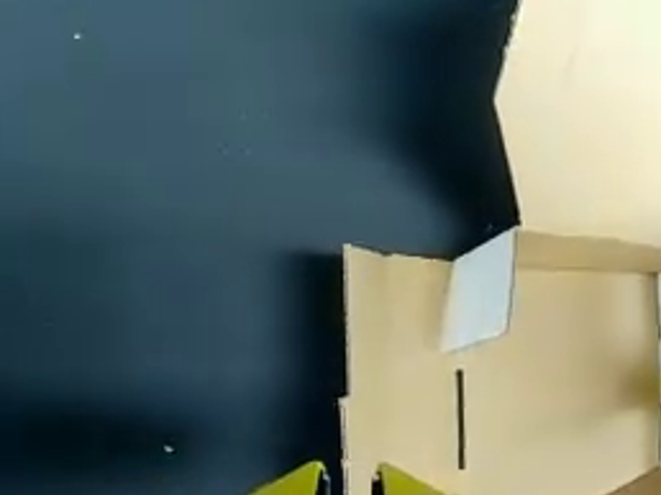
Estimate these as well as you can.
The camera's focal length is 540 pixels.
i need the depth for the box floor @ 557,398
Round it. 10 in
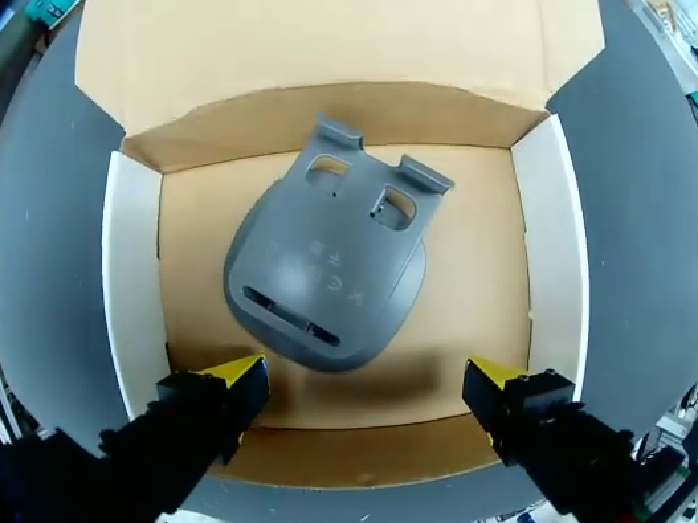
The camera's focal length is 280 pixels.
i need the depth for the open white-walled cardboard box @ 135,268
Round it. 4 in
